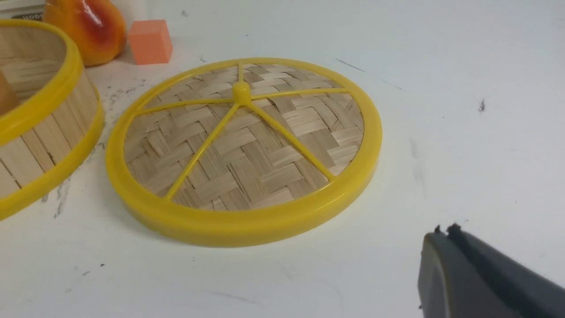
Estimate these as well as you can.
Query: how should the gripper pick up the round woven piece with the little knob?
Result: gently by the center knob
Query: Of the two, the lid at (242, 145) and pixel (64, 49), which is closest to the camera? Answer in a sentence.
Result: The lid at (242, 145) is closer to the camera.
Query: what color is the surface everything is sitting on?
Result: white
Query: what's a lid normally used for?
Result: covering
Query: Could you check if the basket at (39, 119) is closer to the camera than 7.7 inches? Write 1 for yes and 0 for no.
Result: 0
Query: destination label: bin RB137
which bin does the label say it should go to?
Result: it should go to bin RB137.
